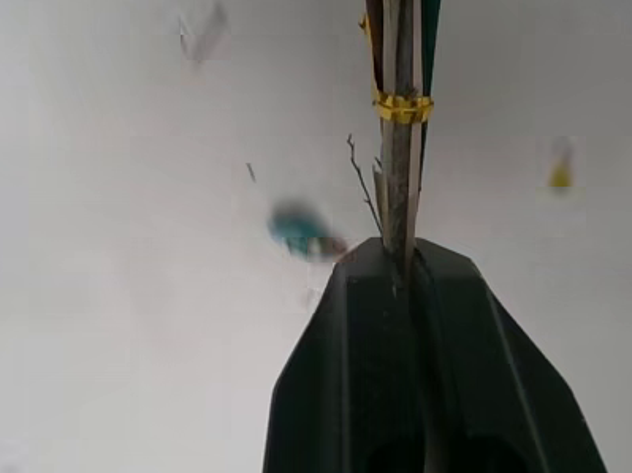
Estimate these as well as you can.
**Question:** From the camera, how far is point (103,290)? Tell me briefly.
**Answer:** 187 mm.

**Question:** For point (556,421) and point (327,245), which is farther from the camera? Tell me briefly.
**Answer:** I think point (327,245).

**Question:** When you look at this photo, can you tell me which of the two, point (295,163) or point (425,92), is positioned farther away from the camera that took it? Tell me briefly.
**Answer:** Point (295,163) is the farther one.

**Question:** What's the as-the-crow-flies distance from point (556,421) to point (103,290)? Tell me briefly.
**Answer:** Close to 150 mm.

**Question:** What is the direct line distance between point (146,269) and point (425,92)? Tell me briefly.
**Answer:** I get 122 mm.

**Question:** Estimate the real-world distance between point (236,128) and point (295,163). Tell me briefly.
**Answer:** Around 19 mm.

